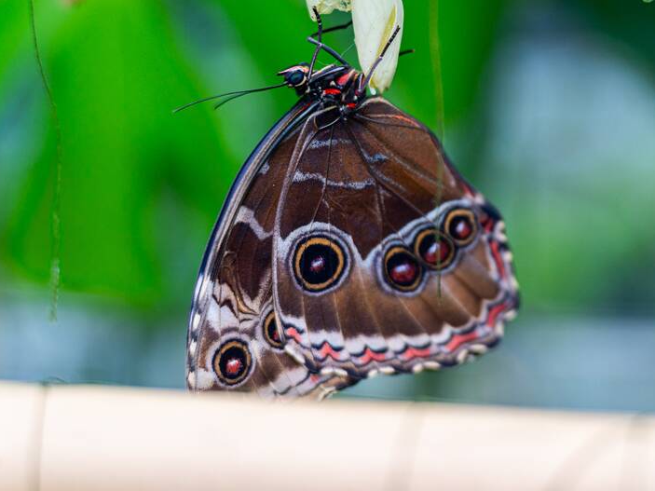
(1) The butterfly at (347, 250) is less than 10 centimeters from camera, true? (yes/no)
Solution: no
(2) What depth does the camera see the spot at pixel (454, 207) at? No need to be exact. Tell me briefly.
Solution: 28 centimeters or so.
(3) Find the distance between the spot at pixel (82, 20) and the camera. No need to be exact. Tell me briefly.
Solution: It's about 37 centimeters away.
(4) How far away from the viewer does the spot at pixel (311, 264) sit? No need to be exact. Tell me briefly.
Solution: Approximately 27 centimeters.
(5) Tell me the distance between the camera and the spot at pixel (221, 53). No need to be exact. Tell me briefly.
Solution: Its depth is about 36 centimeters.
